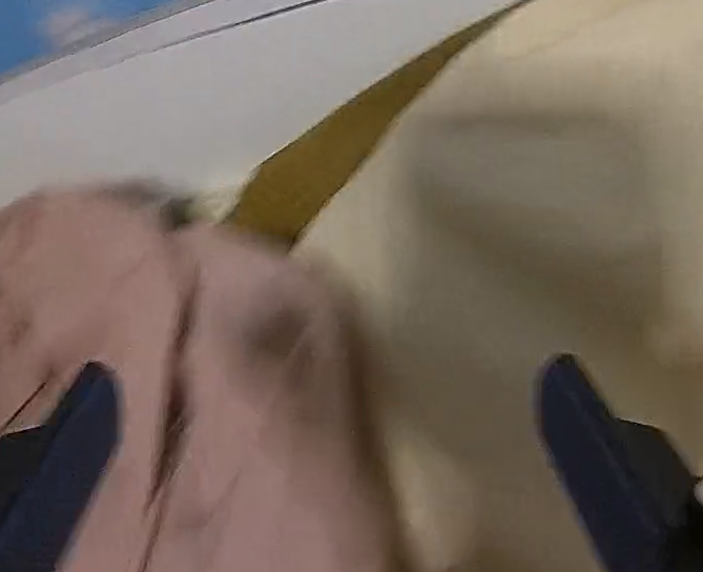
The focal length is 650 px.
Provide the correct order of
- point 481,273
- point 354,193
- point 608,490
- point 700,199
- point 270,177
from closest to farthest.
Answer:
point 608,490
point 700,199
point 481,273
point 354,193
point 270,177

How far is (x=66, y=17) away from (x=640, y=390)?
29.3cm

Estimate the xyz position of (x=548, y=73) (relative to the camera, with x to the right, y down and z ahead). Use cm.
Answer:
(6.1, -6.3, 18.5)

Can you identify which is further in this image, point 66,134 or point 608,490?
point 66,134

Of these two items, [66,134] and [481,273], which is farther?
[66,134]

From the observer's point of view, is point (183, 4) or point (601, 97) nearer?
point (601, 97)

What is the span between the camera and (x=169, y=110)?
0.322 metres

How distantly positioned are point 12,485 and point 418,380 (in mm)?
141

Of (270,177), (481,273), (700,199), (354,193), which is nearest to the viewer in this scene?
(700,199)

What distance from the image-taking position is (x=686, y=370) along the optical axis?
15.0 centimetres

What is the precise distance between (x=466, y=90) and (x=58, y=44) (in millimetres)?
218

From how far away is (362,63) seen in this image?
274 millimetres

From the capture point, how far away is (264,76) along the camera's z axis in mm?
292

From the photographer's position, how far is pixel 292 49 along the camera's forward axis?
27.6cm

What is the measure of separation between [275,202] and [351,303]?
0.086m

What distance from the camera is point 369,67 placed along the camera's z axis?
0.275 meters

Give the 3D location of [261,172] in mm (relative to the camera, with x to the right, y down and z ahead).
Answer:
(-43, -53, 304)

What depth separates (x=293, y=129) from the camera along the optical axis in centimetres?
31.5

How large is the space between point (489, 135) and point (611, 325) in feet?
0.226

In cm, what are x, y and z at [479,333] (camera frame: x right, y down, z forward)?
(3.8, 1.4, 19.0)

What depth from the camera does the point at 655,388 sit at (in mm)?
155

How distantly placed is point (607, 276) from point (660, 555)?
0.344 ft

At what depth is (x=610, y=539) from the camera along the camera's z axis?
3.30 inches
